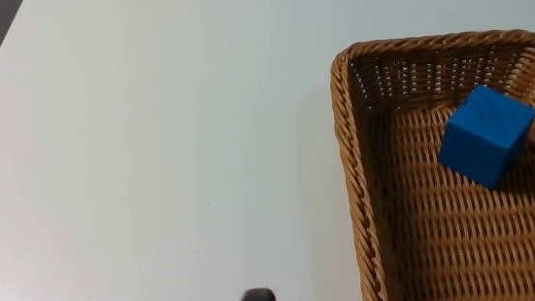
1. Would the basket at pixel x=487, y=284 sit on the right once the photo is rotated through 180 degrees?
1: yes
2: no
2
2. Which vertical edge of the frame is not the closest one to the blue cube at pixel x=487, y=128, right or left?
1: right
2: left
2
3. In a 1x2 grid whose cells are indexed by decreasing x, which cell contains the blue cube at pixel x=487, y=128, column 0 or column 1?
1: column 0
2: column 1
1
